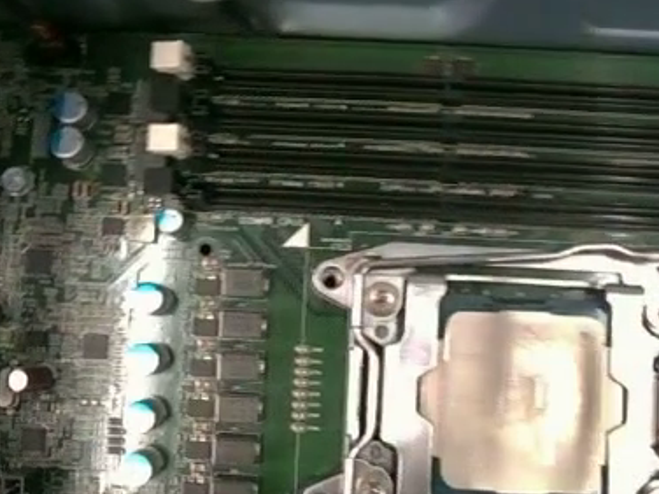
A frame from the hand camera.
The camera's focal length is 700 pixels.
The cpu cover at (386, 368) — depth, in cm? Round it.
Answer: 17 centimeters
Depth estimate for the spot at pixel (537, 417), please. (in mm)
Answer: 165 millimeters
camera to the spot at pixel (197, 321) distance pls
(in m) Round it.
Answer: 0.17 meters
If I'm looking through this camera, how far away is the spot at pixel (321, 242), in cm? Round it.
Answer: 18 centimeters
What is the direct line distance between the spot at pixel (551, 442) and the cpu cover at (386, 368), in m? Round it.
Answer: 0.04 meters
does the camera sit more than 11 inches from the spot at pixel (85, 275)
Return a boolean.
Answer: false
